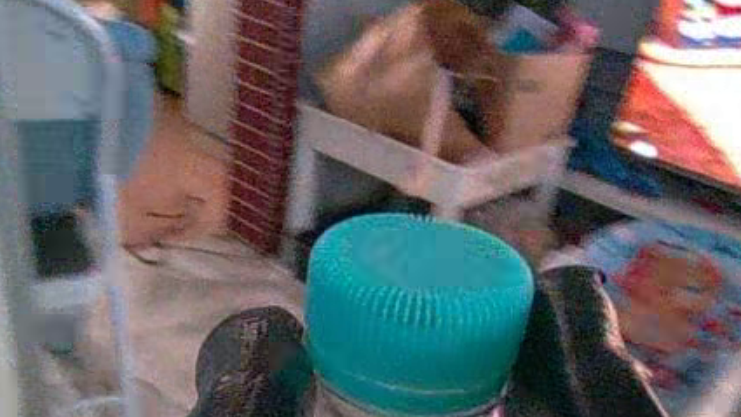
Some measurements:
Tell me the width of the teal cap in the real world.
roughly 0.03m
